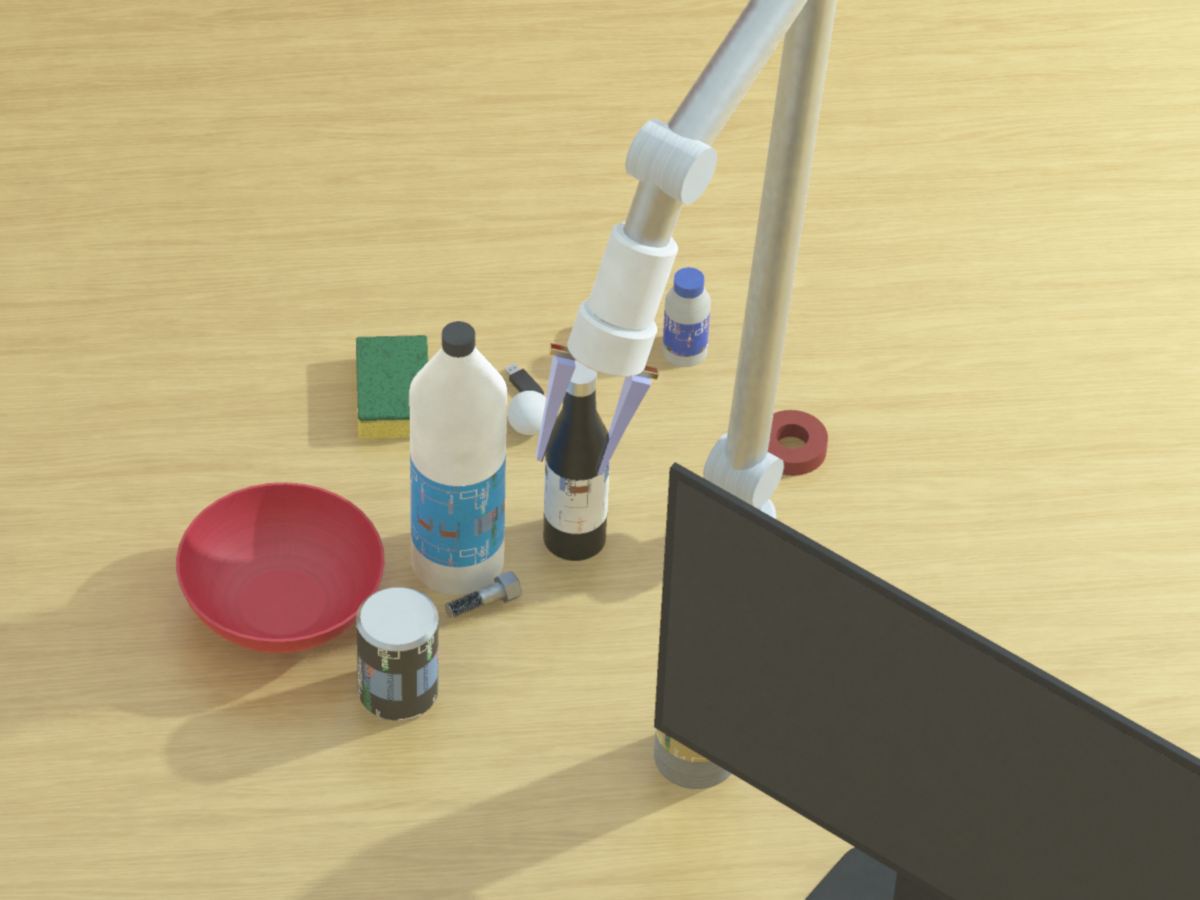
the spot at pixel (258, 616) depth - 3.9 m
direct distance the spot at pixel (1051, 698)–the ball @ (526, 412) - 0.9 m
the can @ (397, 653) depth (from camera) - 3.8 m
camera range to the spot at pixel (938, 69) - 4.5 m
